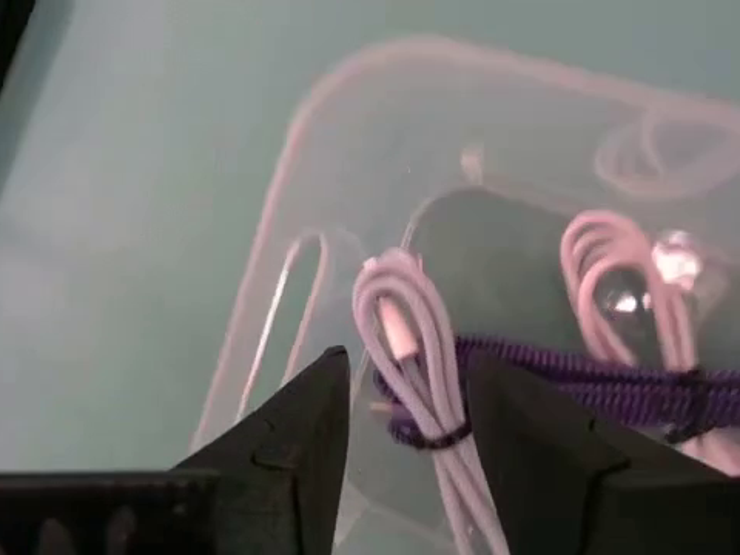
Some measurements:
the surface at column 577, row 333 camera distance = 0.161 meters
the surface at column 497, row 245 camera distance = 0.169 meters
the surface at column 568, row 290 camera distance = 0.157 meters
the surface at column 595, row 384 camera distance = 0.145 meters
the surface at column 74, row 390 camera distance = 0.214 meters
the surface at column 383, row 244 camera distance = 0.179 meters
